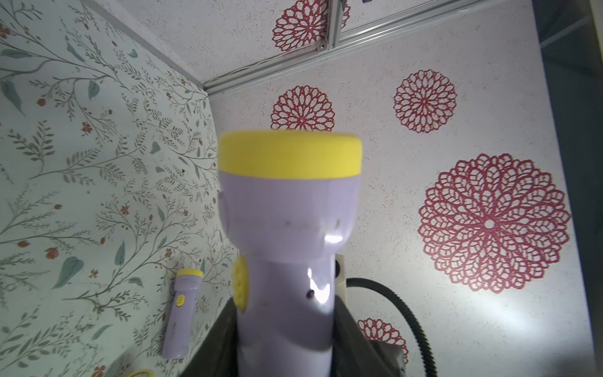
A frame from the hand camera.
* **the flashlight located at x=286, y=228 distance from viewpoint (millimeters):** 61
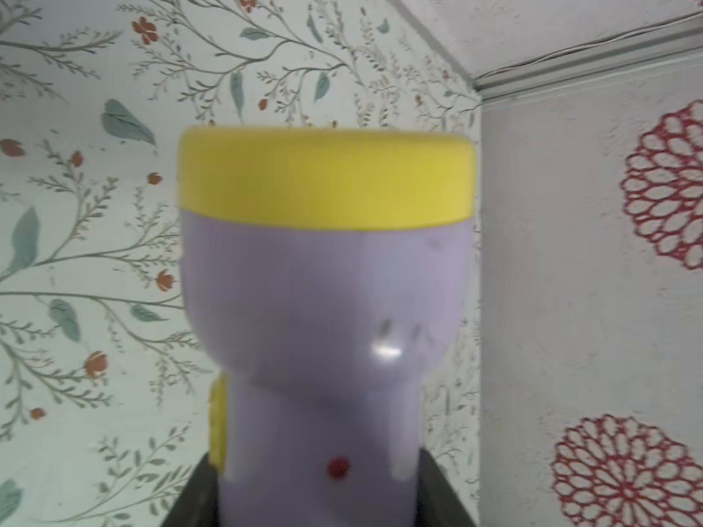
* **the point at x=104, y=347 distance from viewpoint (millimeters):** 213
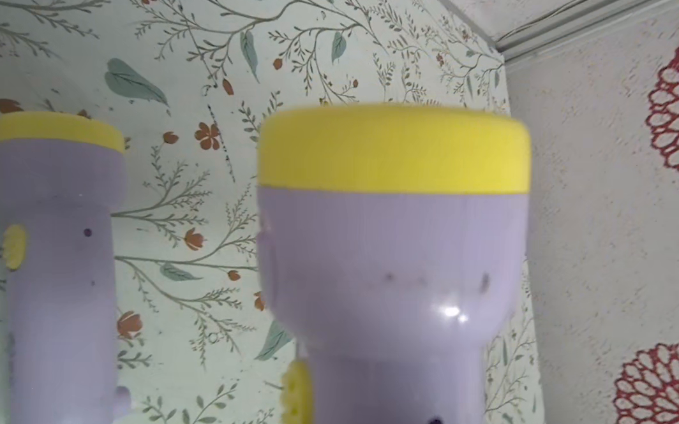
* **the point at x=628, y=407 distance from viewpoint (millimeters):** 544
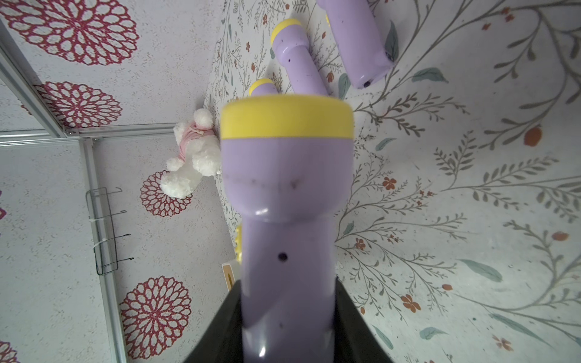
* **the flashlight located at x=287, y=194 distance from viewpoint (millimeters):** 62
